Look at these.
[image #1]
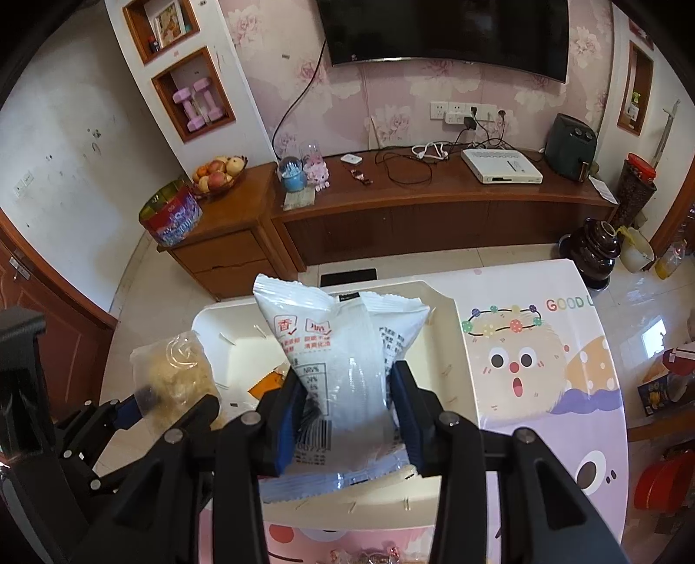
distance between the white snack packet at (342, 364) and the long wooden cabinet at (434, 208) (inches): 38.7
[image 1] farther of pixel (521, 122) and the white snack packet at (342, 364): pixel (521, 122)
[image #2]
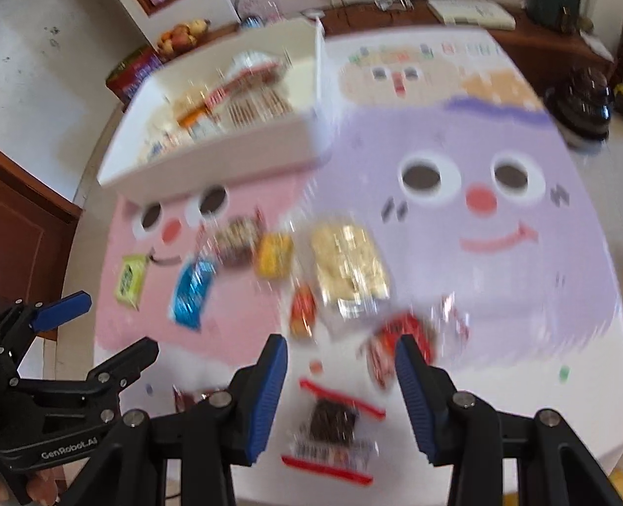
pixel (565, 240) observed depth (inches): 8.4
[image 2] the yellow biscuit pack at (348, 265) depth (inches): 9.4
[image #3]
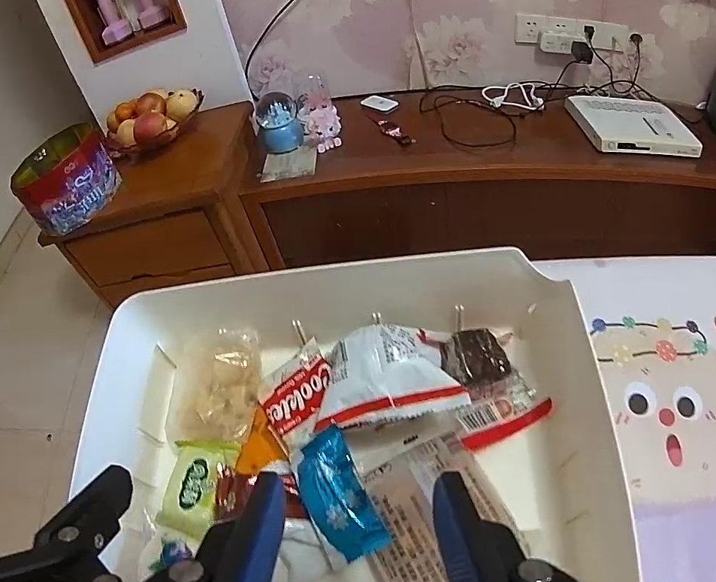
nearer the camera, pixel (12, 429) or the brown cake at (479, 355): brown cake at (479, 355)
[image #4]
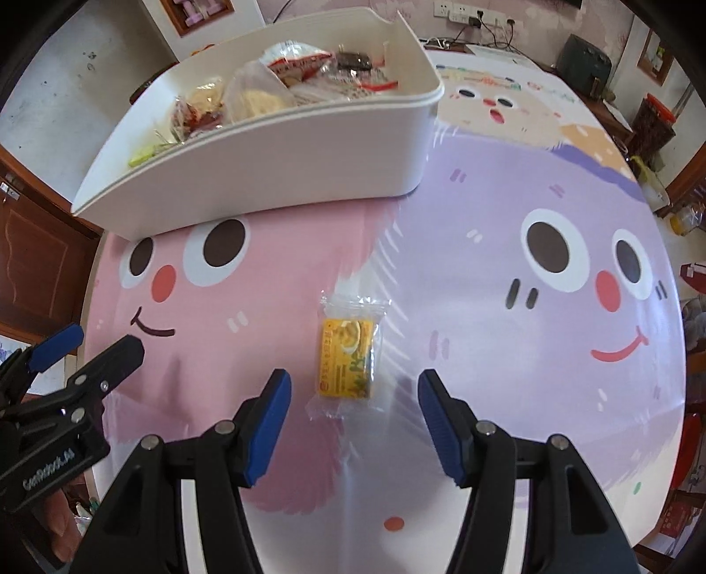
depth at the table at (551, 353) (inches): 5.3
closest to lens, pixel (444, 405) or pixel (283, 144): pixel (444, 405)
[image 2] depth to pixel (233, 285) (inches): 11.7
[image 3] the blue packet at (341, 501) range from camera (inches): 8.7
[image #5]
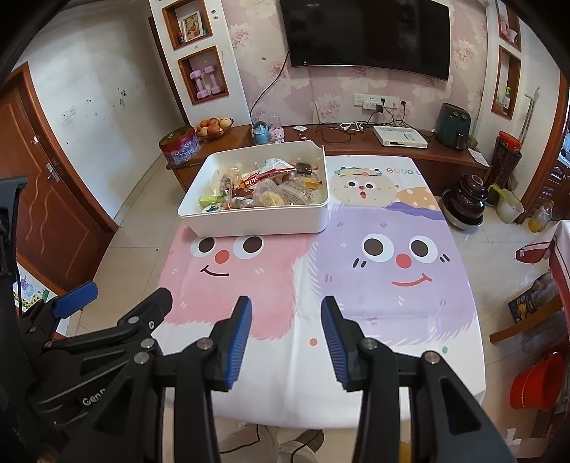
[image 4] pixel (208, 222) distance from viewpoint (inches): 7.6
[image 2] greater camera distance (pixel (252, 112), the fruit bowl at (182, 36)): fruit bowl at (182, 36)
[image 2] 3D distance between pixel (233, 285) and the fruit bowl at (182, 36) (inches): 46.1
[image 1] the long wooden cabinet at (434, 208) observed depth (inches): 37.1
